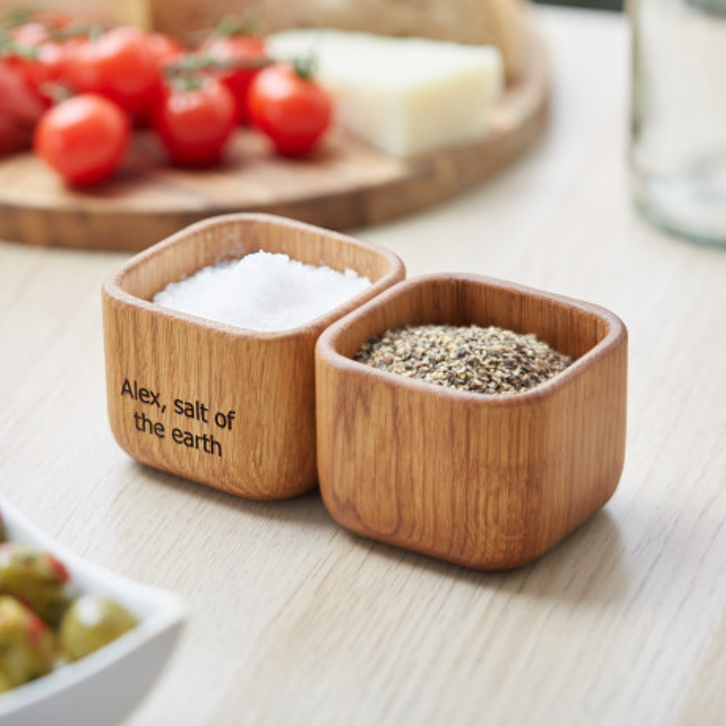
Which is nearer in depth, the block of cheese seen at 401,86 or the green olive seen at 92,625?
A. the block of cheese B. the green olive
B
Would the square wooden bowl seen at 471,436 be more than 0.3 m from the camera in this shot?
A. No B. Yes
B
From the camera, how far is the spot at 538,79?
A. 0.53 m B. 0.82 m C. 1.27 m D. 1.96 m
B
